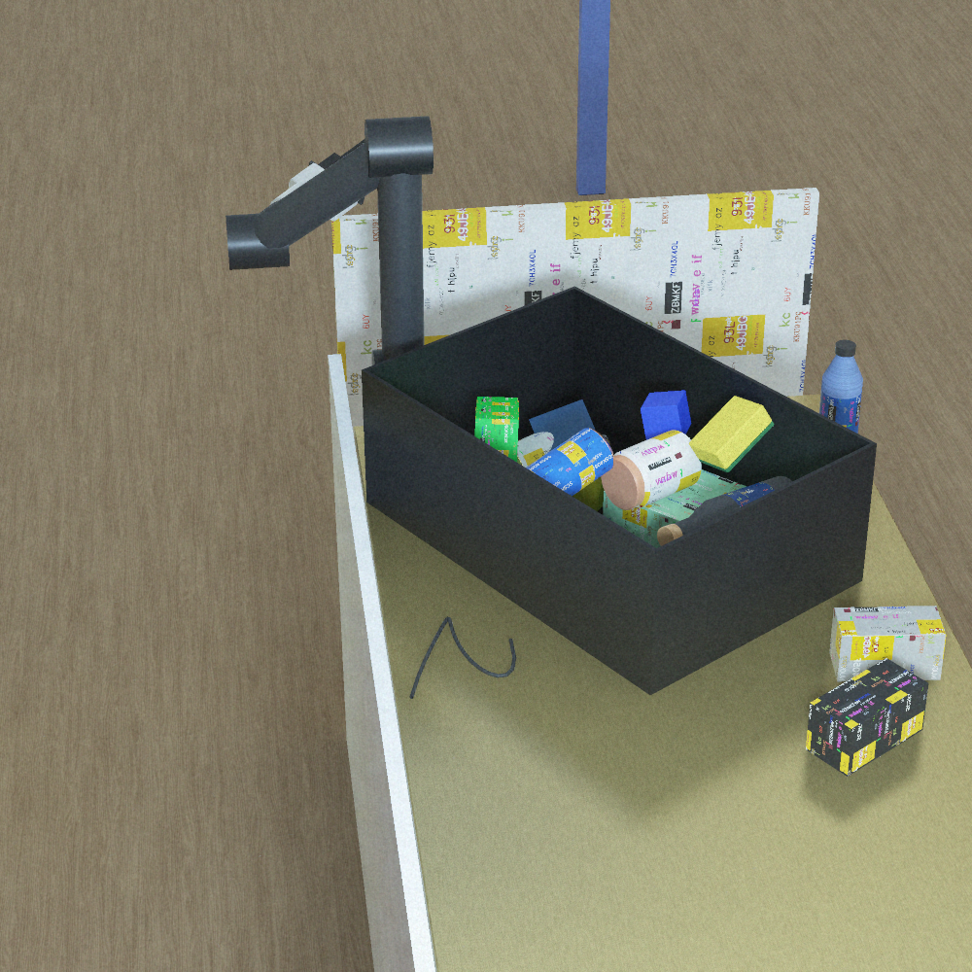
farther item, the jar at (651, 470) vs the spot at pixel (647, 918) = jar at (651, 470)
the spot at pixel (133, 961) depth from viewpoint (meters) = 3.3
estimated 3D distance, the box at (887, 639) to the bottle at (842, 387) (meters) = 0.5
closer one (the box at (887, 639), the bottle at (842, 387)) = box
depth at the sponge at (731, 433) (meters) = 3.0
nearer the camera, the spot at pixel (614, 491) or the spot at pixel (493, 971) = spot at pixel (493, 971)
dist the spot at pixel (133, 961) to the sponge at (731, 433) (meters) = 1.2
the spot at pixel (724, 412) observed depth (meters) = 3.0
